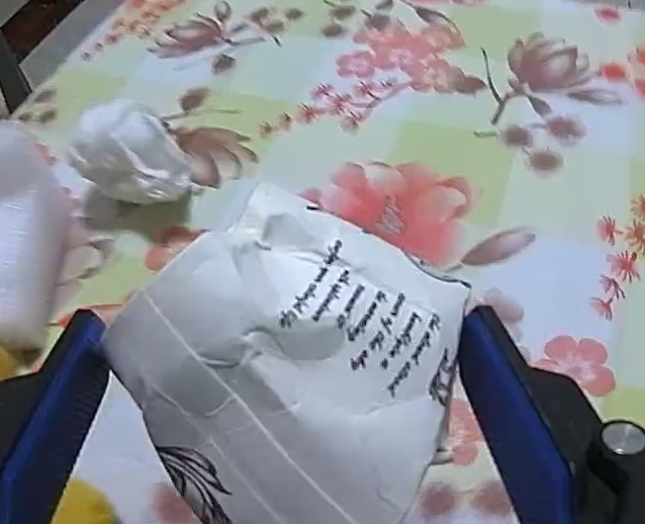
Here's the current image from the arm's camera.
Could you estimate how far the spot at [74, 342] is from the camera?
Answer: 4.0in
Check whether the distance from the camera to the spot at [229, 259] is below 2in. True or false?
Answer: false
I'm trying to figure out how much farther back the spot at [500, 10] is than the spot at [233, 426]. Any idea?
Answer: 9.4in
I want to know how far the spot at [627, 79] is from the camera.
Answer: 11.3in
Give me the range from the camera to the spot at [612, 172].
Answer: 10.0in
distance from camera to the spot at [563, 295]?
Answer: 8.8in
